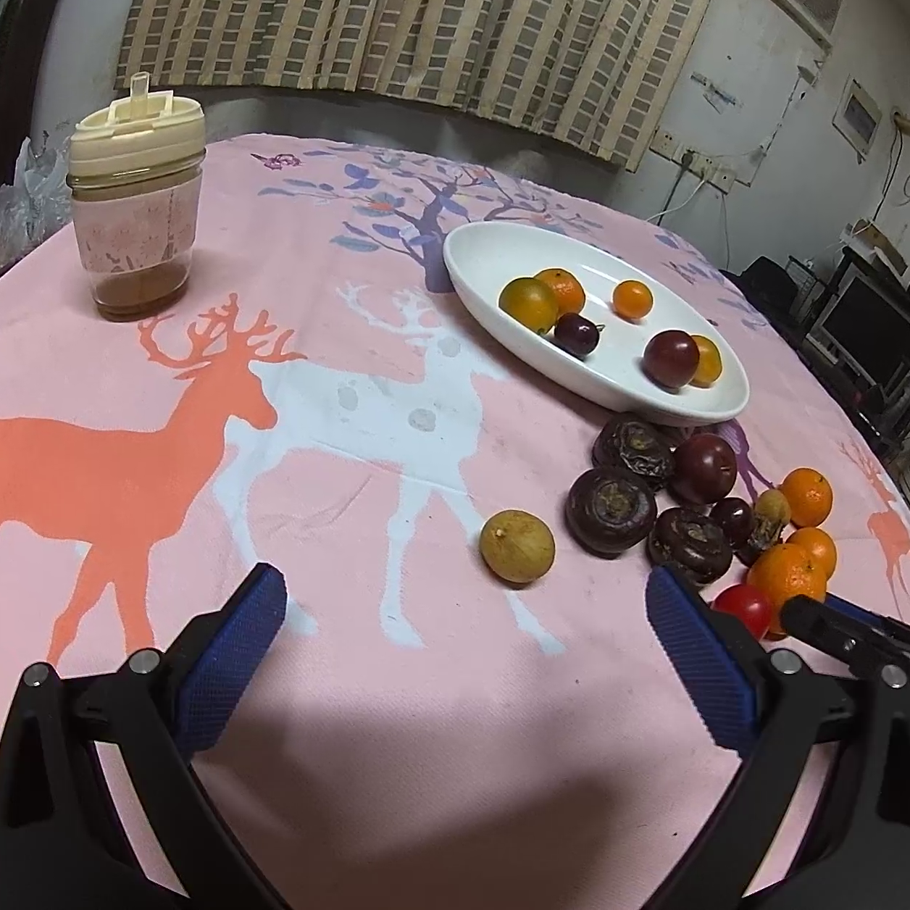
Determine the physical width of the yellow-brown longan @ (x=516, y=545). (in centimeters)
2.8
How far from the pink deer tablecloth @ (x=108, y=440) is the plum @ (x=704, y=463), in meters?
0.280
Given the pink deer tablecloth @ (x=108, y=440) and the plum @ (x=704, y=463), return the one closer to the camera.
pink deer tablecloth
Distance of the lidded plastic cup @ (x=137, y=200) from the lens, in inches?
5.9
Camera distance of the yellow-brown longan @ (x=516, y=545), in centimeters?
14.9
